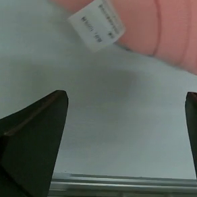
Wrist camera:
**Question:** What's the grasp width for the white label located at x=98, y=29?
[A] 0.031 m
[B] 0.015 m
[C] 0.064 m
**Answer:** [A] 0.031 m

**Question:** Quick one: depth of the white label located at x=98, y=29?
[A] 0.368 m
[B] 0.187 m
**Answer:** [B] 0.187 m

